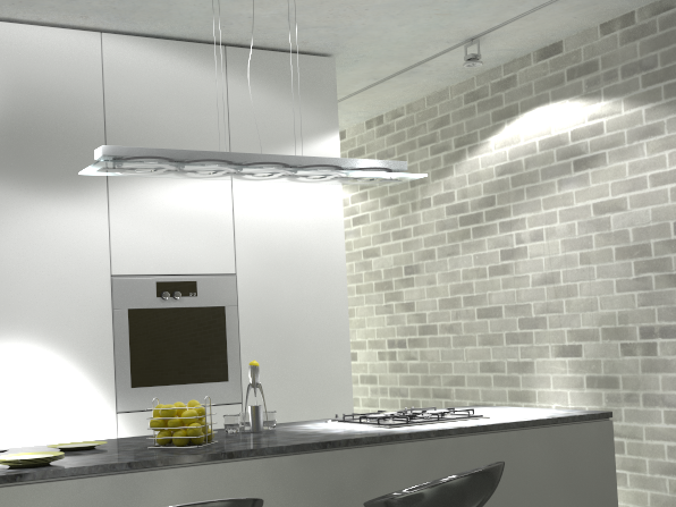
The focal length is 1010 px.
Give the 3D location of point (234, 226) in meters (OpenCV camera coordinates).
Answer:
(-0.57, -0.15, 5.48)

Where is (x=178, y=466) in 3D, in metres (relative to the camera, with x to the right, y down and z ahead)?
(-0.51, 0.69, 3.20)

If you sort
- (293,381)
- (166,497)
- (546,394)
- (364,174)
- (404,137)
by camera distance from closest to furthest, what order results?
(166,497)
(364,174)
(293,381)
(546,394)
(404,137)

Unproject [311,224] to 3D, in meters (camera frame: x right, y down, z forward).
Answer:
(-0.15, -0.17, 5.73)

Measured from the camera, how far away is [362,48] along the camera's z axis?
5834 millimetres

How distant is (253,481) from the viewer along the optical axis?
3320mm

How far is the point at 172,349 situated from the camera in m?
5.22

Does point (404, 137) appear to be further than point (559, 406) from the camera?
Yes

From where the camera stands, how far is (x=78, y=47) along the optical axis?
5144mm

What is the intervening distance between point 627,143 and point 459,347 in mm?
1887

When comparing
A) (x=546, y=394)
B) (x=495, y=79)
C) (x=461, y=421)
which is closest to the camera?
(x=461, y=421)

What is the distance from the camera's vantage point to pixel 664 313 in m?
5.22

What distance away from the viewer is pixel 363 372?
25.4ft

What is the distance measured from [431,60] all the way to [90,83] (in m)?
2.12

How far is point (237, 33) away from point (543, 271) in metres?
2.25

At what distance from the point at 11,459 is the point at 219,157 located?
1558 millimetres

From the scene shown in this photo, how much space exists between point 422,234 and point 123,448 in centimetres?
386

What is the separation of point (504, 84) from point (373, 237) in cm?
176

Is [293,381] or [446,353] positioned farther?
[446,353]

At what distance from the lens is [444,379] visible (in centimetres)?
684

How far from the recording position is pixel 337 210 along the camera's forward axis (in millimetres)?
5823

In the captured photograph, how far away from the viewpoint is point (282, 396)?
5.52 meters

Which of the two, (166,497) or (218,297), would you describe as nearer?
(166,497)
